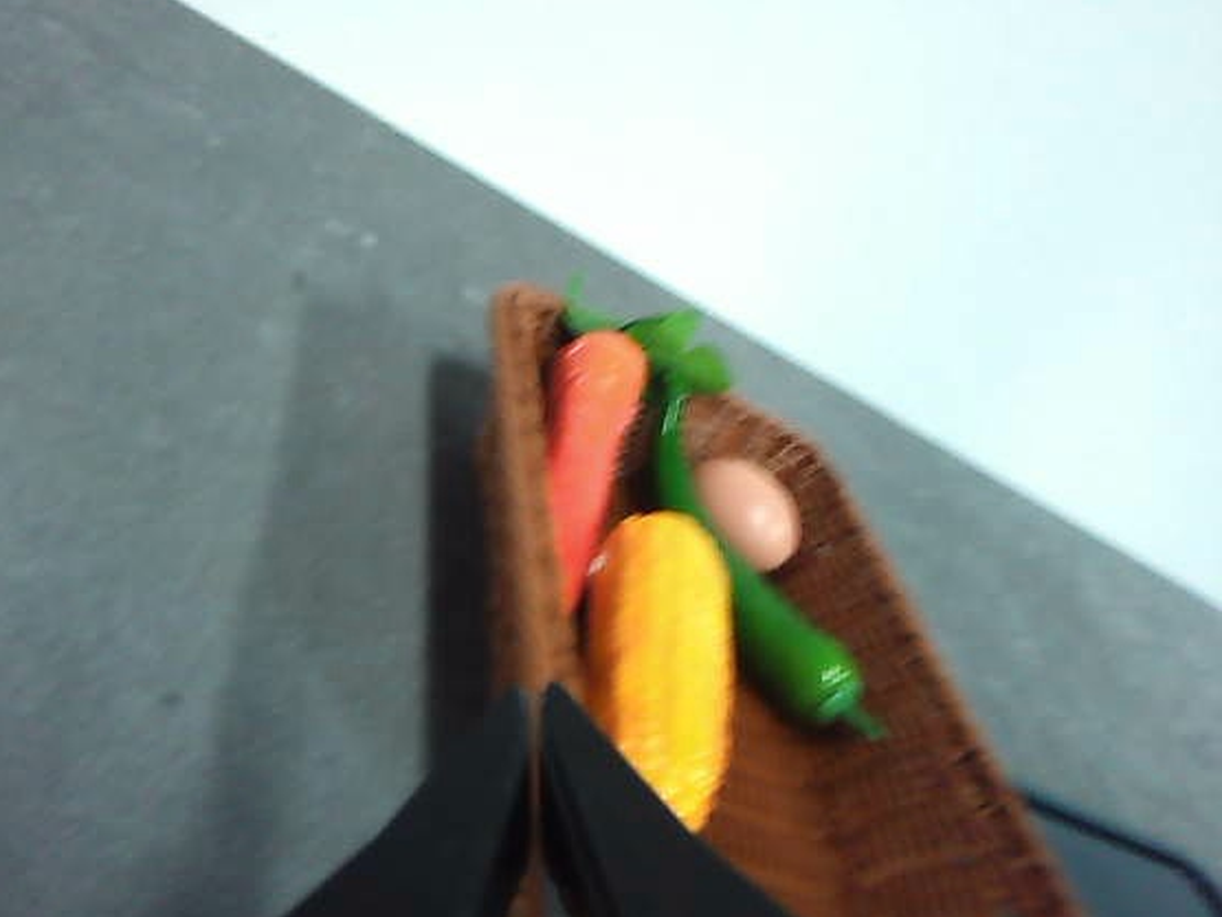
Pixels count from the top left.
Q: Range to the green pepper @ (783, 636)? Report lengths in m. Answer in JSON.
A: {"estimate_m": 0.388}
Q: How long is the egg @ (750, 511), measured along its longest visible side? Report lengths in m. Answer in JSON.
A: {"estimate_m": 0.057}
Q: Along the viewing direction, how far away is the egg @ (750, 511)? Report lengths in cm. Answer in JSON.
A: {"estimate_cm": 44.8}
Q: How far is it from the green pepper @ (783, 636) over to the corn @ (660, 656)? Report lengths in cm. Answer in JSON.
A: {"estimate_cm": 10.6}
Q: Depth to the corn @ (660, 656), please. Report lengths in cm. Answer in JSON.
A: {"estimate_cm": 30.0}
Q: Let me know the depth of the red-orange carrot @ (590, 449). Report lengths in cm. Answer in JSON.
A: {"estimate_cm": 38.8}
